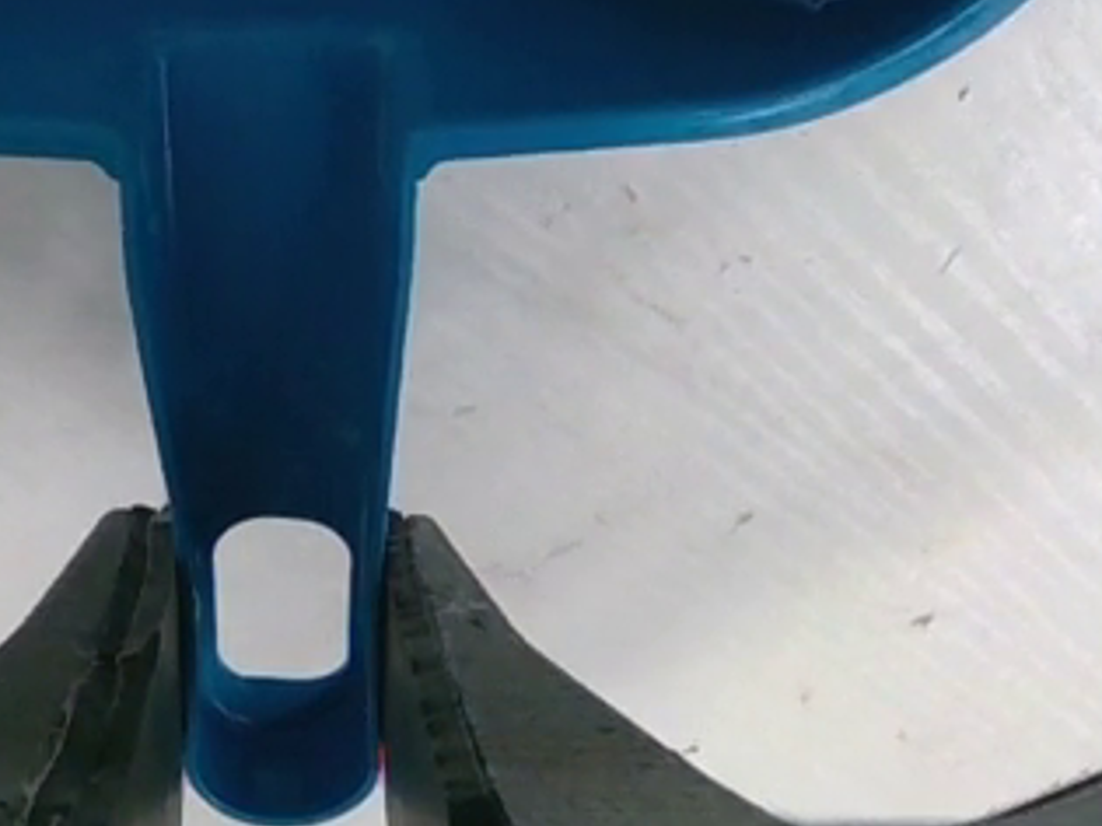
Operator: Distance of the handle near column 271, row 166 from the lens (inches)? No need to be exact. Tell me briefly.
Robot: Roughly 4 inches.
